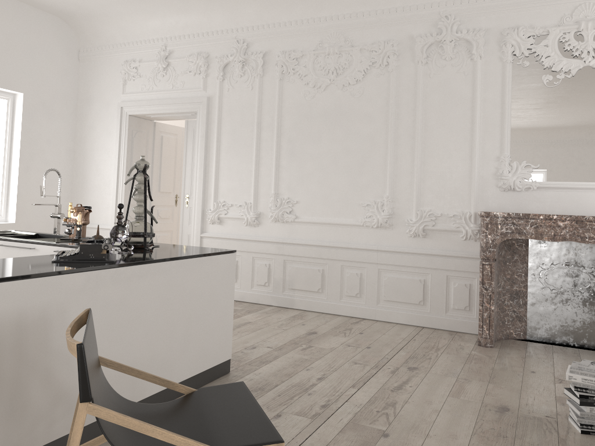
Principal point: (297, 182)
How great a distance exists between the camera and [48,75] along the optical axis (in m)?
7.36

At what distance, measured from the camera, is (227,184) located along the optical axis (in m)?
6.56

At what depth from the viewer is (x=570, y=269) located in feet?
16.2

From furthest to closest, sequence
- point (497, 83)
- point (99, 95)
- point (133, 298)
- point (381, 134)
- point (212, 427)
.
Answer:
point (99, 95), point (381, 134), point (497, 83), point (133, 298), point (212, 427)

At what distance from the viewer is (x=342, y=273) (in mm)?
5823

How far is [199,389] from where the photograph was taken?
2296 mm

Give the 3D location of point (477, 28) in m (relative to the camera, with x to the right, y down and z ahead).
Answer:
(1.87, -1.59, 5.31)

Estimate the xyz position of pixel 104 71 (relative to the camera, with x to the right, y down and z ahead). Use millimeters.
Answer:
(-2851, -1632, 7602)

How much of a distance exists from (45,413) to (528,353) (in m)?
3.91

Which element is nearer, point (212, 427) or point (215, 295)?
point (212, 427)

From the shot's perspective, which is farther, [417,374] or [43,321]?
[417,374]

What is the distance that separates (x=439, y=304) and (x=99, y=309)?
374 cm

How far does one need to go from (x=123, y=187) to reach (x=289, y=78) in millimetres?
2931

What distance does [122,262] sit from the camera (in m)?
2.77

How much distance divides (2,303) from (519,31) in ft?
16.3

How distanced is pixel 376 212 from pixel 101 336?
11.8ft

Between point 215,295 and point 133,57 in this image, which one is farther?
point 133,57

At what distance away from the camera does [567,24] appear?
4.97m

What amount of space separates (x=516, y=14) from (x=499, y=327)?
3.12 m

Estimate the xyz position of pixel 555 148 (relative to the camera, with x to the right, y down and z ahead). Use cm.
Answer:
(250, -32, 496)

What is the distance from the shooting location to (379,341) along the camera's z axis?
4.77 metres

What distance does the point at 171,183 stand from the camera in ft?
26.8

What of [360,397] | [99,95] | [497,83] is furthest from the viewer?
[99,95]
